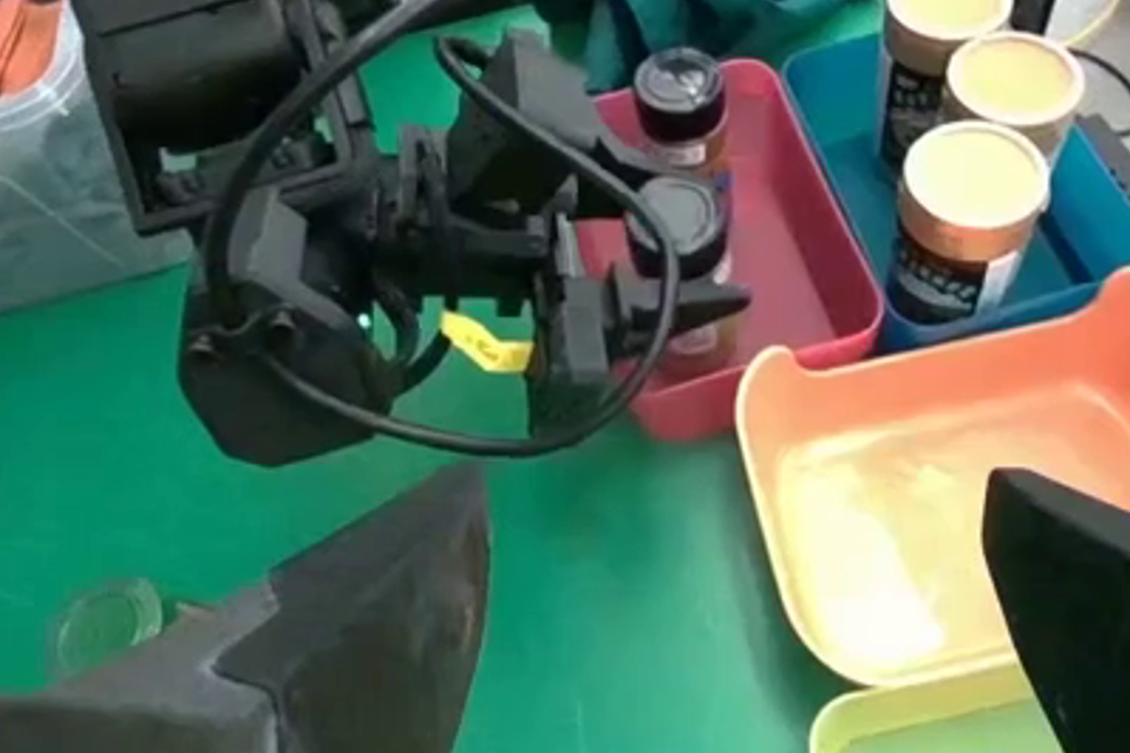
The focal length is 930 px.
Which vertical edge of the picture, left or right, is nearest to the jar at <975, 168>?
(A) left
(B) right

(B)

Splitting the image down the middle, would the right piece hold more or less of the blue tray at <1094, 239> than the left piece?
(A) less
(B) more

(B)

